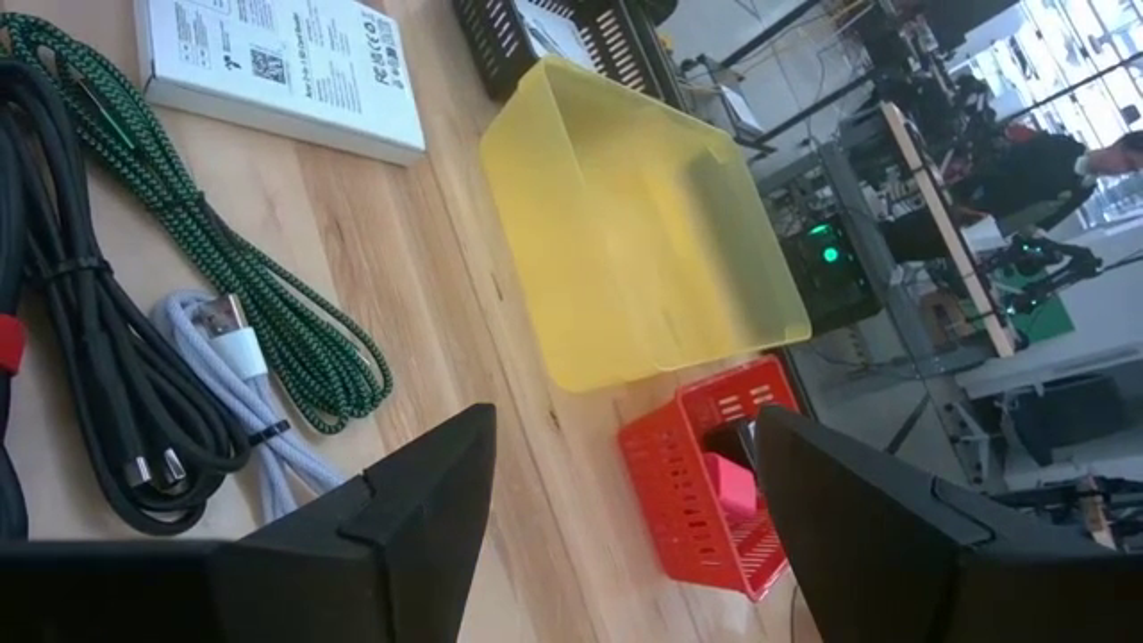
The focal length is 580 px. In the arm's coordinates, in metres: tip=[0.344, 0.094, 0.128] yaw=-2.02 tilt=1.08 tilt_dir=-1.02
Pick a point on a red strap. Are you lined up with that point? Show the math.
Red strap: pixel (9, 324)
Where the gripper would land, going straight down: (298, 512)
Error right in the image: about -0.090 m
Error up in the image: about 0.033 m
Image right, in the arm's axes = (cos(yaw), sin(yaw)) = (cos(-2.02), sin(-2.02)) = (-0.434, -0.901)
Image up, in the arm's axes = (-sin(yaw), cos(yaw)) = (0.901, -0.434)
Move = error right * image right + error up * image up = -0.090 * (-0.434, -0.901) + 0.033 * (0.901, -0.434) = (0.069, 0.067) m
Target = tip + move = (0.344, 0.094) + (0.069, 0.067) = (0.413, 0.161) m
Length of the move = sqrt(0.069^2 + 0.067^2) = 0.096 m
Lined up (within 0.02 m)? 0.096 >= 0.02, so no
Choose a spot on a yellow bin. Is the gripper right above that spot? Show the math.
Yellow bin: pixel (661, 292)
Where the gripper would land, going straight down: (298, 512)
Error right in the image: about 0.242 m
Error up in the image: about 0.194 m
Image right, in the arm's axes = (cos(yaw), sin(yaw)) = (cos(-2.02), sin(-2.02)) = (-0.434, -0.901)
Image up, in the arm's axes = (-sin(yaw), cos(yaw)) = (0.901, -0.434)
Move = error right * image right + error up * image up = 0.242 * (-0.434, -0.901) + 0.194 * (0.901, -0.434) = (0.070, -0.302) m
Target = tip + move = (0.344, 0.094) + (0.070, -0.302) = (0.414, -0.208) m
Length of the move = sqrt(0.070^2 + (-0.302)^2) = 0.310 m
Lined up (within 0.02 m)? 0.310 >= 0.02, so no
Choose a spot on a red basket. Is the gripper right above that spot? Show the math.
Red basket: pixel (720, 552)
Where the gripper would land, going straight down: (298, 512)
Error right in the image: about 0.197 m
Error up in the image: about -0.002 m
Image right, in the arm's axes = (cos(yaw), sin(yaw)) = (cos(-2.02), sin(-2.02)) = (-0.434, -0.901)
Image up, in the arm's axes = (-sin(yaw), cos(yaw)) = (0.901, -0.434)
Move = error right * image right + error up * image up = 0.197 * (-0.434, -0.901) + (-0.002) * (0.901, -0.434) = (-0.087, -0.177) m
Target = tip + move = (0.344, 0.094) + (-0.087, -0.177) = (0.257, -0.083) m
Length of the move = sqrt((-0.087)^2 + (-0.177)^2) = 0.197 m
Lined up (within 0.02 m)? 0.197 >= 0.02, so no
